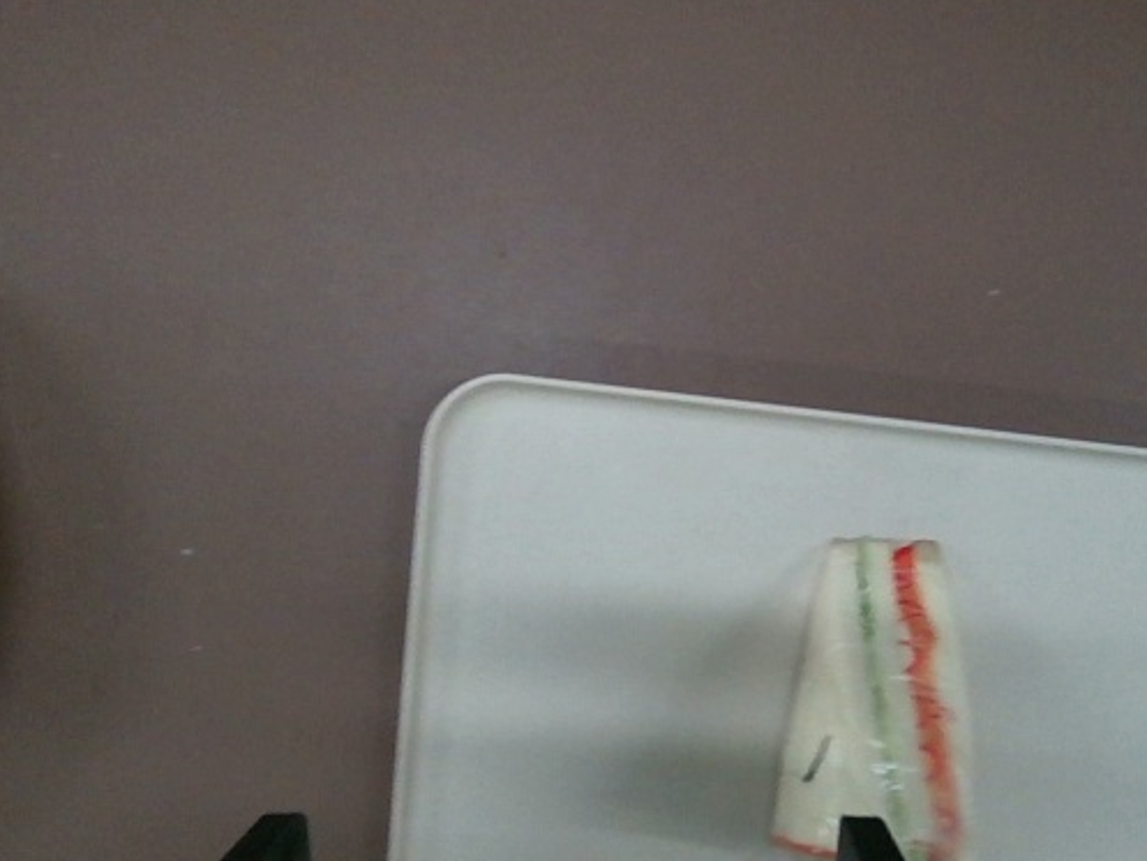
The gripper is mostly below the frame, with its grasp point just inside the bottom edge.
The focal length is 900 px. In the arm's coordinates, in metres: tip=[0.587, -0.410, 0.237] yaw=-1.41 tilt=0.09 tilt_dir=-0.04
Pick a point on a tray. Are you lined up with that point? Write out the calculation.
Tray: at (598, 555)
Where the gripper would land: (608, 619)
Gap right in the image ≈ -0.003 m
Gap up in the image ≈ 0.029 m
Image right, in the arm's axes = (cos(yaw), sin(yaw)) = (cos(-1.41), sin(-1.41)) = (0.160, -0.987)
Image up, in the arm's axes = (-sin(yaw), cos(yaw)) = (0.987, 0.160)
Move = gap right * image right + gap up * image up = -0.003 * (0.160, -0.987) + 0.029 * (0.987, 0.160) = (0.028, 0.008) m
Goal = tip + move = (0.587, -0.410) + (0.028, 0.008) = (0.615, -0.402) m
Distance to move = sqrt(0.028^2 + 0.008^2) = 0.029 m
Lined up (within 0.02 m)? 0.029 >= 0.02, so no
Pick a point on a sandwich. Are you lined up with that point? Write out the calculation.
Sandwich: at (885, 702)
Where the gripper would land: (608, 619)
Gap right in the image ≈ 0.118 m
Gap up in the image ≈ -0.035 m
Image right, in the arm's axes = (cos(yaw), sin(yaw)) = (cos(-1.41), sin(-1.41)) = (0.160, -0.987)
Image up, in the arm's axes = (-sin(yaw), cos(yaw)) = (0.987, 0.160)
Move = gap right * image right + gap up * image up = 0.118 * (0.160, -0.987) + (-0.035) * (0.987, 0.160) = (-0.016, -0.122) m
Goal = tip + move = (0.587, -0.410) + (-0.016, -0.122) = (0.571, -0.532) m
Distance to move = sqrt((-0.016)^2 + (-0.122)^2) = 0.123 m
Lined up (within 0.02 m)? 0.123 >= 0.02, so no
